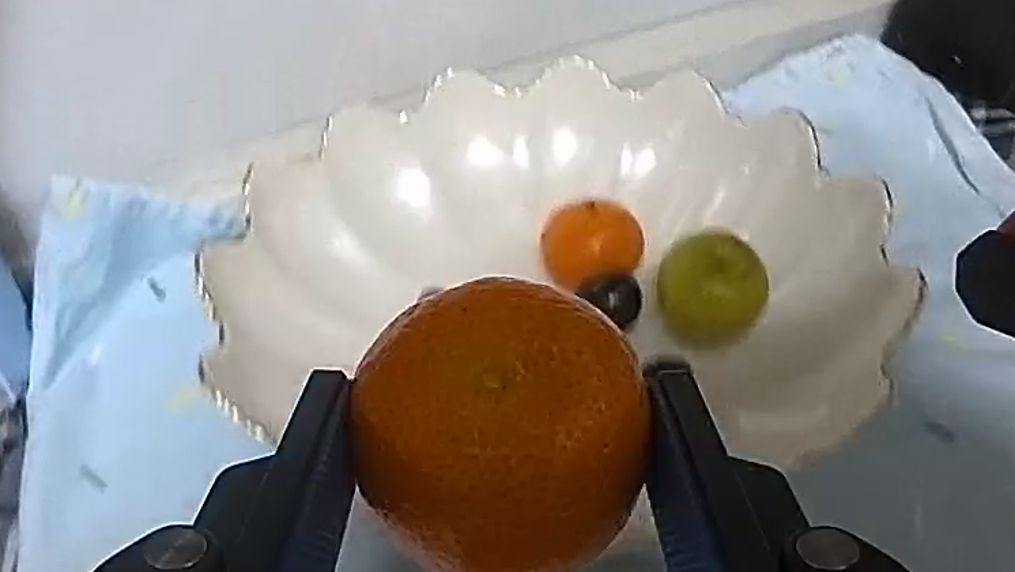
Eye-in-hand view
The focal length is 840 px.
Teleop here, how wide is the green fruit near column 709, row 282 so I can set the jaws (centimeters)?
4.6 centimeters

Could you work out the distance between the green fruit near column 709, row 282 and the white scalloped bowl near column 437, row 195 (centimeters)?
15.2 centimeters

